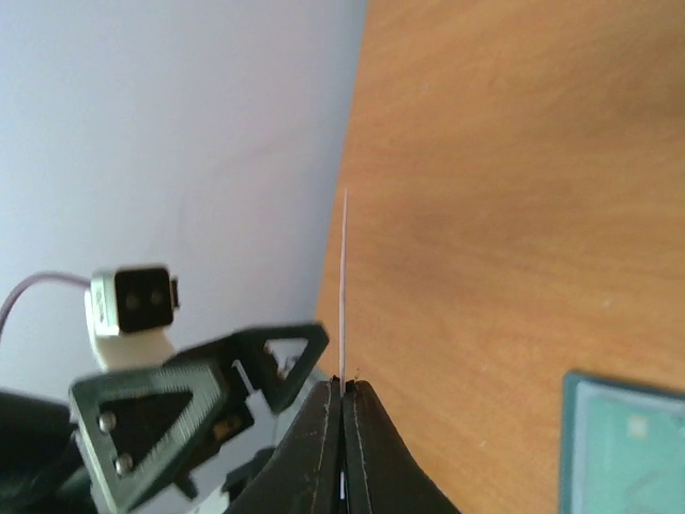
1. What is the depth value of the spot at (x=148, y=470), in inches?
~7.4 inches
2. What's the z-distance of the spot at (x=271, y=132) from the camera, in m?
~0.680 metres
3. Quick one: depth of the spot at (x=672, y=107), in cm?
~24.4 centimetres
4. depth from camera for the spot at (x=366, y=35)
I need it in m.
~0.639 metres
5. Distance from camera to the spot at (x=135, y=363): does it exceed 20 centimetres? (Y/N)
Y
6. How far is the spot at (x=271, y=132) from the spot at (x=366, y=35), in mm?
~208 millimetres
